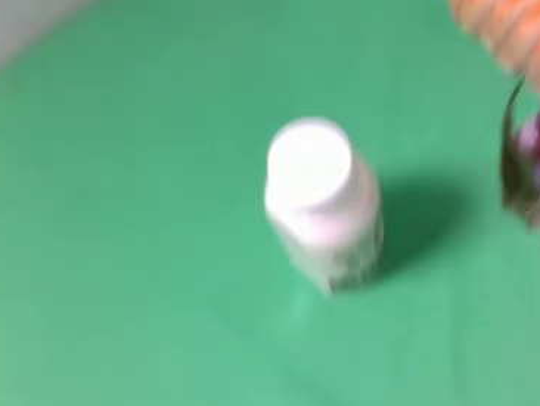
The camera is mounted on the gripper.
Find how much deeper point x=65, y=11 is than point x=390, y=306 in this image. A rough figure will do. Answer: 115 mm
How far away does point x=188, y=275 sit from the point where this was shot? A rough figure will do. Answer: 552 mm
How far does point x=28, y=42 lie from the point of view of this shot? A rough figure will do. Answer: 640 mm
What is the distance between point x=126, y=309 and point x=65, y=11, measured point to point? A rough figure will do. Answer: 225 mm
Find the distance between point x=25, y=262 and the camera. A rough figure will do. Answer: 572 mm
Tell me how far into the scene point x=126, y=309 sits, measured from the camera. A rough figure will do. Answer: 551 mm
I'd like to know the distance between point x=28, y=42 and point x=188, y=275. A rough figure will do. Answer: 214 mm
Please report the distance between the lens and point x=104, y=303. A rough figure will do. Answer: 555 mm
